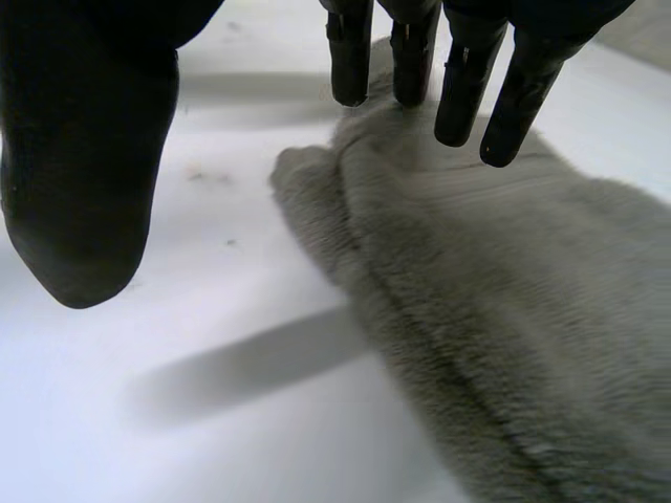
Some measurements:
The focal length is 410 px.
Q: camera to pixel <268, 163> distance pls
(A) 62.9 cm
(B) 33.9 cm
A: B
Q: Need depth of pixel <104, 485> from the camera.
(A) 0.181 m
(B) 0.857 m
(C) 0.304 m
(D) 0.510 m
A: A
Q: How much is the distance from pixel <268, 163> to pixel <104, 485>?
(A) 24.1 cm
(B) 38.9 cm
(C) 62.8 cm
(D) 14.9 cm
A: A
